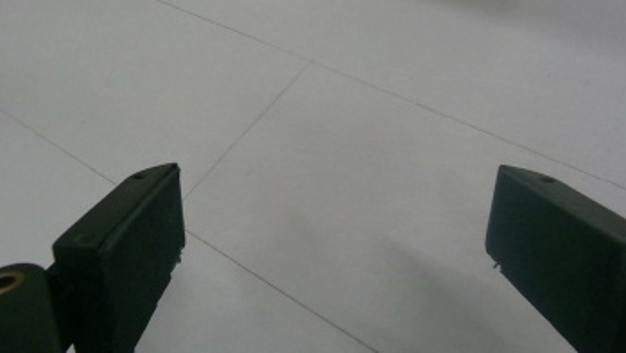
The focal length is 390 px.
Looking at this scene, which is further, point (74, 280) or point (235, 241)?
point (235, 241)

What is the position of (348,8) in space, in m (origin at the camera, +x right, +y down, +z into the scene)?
(0.018, -0.086, 0.197)

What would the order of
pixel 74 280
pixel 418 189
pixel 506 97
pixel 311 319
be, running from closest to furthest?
pixel 74 280
pixel 311 319
pixel 418 189
pixel 506 97

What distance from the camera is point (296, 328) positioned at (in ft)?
0.363

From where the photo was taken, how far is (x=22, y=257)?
4.67 inches

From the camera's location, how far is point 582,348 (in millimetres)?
72

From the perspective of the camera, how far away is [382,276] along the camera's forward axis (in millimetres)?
120

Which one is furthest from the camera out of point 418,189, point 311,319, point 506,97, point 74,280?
point 506,97

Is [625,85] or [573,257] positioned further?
[625,85]

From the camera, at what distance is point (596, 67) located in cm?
17.7

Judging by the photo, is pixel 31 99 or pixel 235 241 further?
pixel 31 99

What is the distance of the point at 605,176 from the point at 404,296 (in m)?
0.090

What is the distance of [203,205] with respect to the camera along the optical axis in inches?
5.18

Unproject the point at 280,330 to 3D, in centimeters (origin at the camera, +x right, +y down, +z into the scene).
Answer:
(-0.9, 4.3, 11.0)

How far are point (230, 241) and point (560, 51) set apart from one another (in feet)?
0.563

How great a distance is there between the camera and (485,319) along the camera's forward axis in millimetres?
114

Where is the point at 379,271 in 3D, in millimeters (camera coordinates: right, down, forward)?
(20, 29, 121)

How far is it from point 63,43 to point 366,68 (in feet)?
0.465

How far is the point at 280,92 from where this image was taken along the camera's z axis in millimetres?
162

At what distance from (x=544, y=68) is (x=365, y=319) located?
13.9 cm

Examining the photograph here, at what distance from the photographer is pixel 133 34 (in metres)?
0.181

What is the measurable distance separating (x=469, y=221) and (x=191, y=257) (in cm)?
9.1

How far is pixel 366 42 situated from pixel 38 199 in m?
0.149
